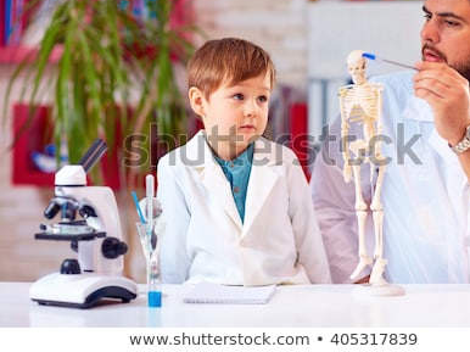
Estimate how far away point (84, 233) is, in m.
3.204
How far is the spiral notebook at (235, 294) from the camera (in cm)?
330.7
